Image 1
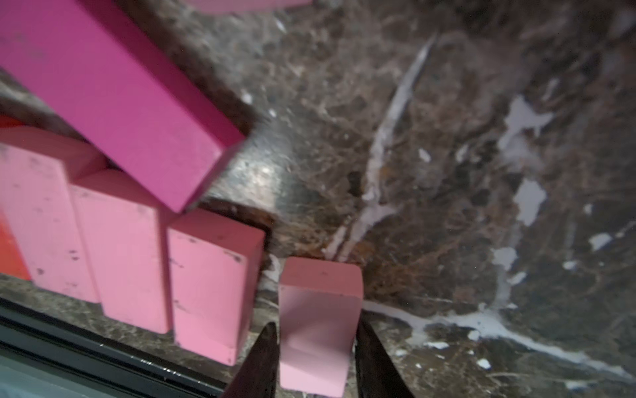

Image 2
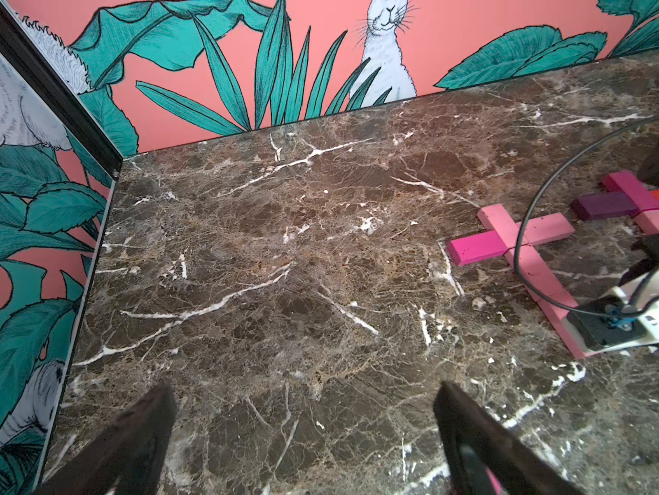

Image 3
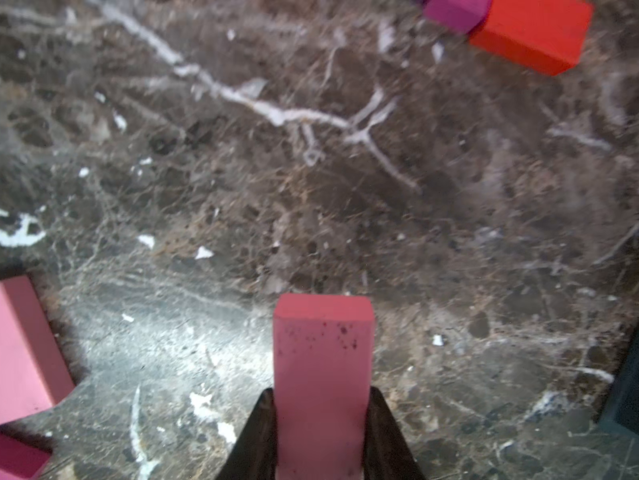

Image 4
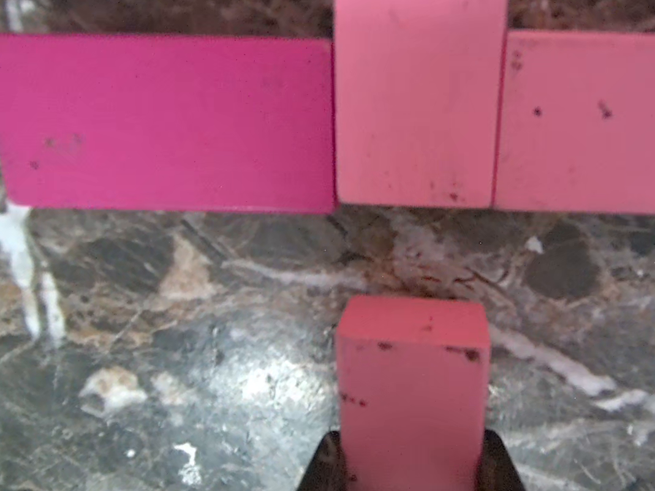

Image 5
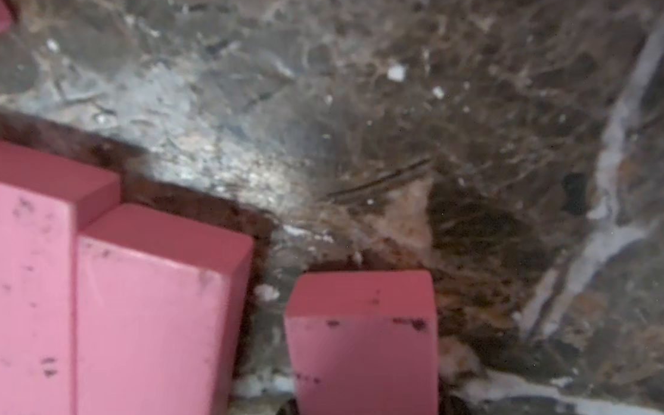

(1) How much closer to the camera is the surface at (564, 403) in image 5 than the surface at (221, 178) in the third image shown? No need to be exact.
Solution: 48 millimeters
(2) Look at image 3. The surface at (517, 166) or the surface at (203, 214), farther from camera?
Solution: the surface at (517, 166)
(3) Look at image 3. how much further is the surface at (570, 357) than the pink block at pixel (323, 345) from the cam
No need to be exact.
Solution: 114 millimeters
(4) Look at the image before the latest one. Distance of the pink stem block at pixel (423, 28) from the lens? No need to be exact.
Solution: 65 millimeters
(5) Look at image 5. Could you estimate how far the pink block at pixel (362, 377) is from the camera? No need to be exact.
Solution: 81 millimeters
